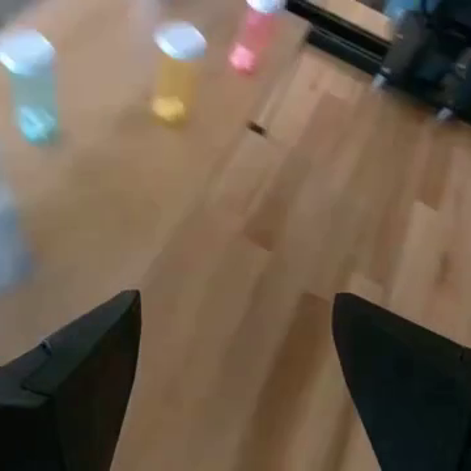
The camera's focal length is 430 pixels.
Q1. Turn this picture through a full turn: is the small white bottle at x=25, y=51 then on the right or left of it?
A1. left

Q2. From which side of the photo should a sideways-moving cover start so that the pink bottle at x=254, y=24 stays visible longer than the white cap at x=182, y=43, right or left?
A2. left

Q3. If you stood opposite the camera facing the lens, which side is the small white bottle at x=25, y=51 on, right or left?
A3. right

